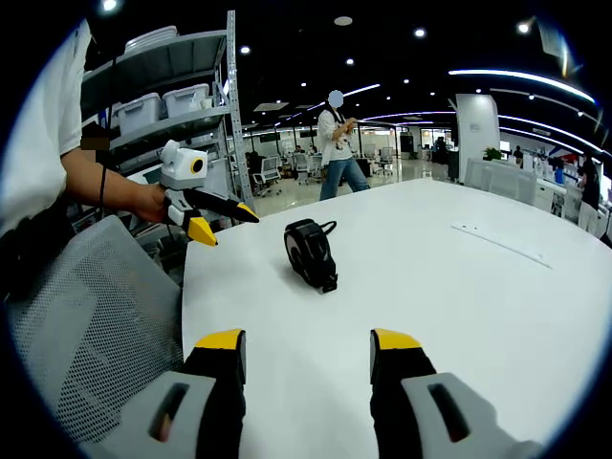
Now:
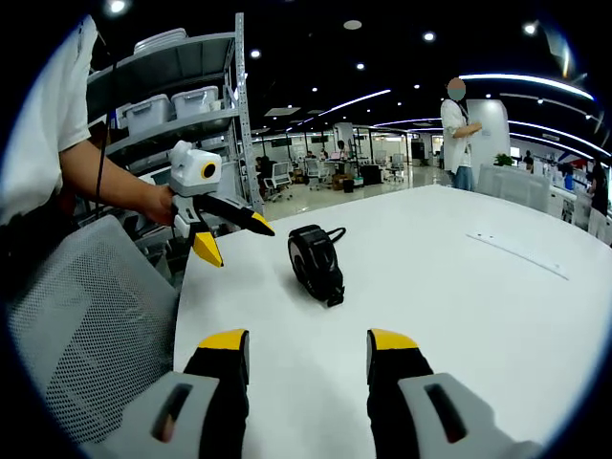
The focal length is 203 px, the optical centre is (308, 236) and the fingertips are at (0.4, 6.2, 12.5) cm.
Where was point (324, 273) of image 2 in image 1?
[319, 263]
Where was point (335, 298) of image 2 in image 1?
[329, 285]
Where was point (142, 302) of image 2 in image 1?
[147, 299]
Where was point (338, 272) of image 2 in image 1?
[331, 261]
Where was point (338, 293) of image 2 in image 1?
[332, 280]
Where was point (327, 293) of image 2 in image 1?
[322, 280]
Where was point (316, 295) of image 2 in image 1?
[312, 283]
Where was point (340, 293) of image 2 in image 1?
[334, 280]
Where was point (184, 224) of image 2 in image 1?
[178, 212]
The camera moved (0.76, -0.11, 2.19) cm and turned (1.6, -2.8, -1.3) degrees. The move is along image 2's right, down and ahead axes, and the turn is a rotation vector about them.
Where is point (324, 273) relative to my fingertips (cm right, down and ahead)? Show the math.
Same point in image 1: (319, 263)
Lens distortion: small
With the camera's turn undone = (319, 263) rotated by (-1.6, 2.8, 1.3) degrees = (328, 269)
Parallax in x = 328 - 324 = 4 px, too small to triangulate
Depth by eye ≈ 24.0 cm
Right of the camera = (x - centre x) × depth / focal length = (324 - 308) × 24.0 / 203 = 1.9 cm
Down from the camera = (y - centre y) × depth / focal length = (273 - 236) × 24.0 / 203 = 4.4 cm
Offset = (right, down, depth) - fingertips = (1.9, 4.4, 24.0) - (0.4, 6.2, 12.5) = (1.5, -1.8, 11.5) cm
Between the fingers? no
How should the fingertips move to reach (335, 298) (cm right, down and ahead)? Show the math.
Same point in image 1: (329, 285)
Lens distortion: small
With the camera's turn undone = (329, 285) rotated by (-1.6, 2.8, 1.3) degrees = (338, 292)
Parallax in y = 292 - 298 = -6 px, too small to triangulate
Depth by eye ≈ 24.0 cm
Right of the camera ≈ 3.3 cm
Down from the camera ≈ 7.6 cm
Offset = (right, down, depth) - fingertips = (3.3, 7.6, 24.0) - (0.4, 6.2, 12.5) = (2.9, 1.4, 11.5) cm
Between the fingers? no
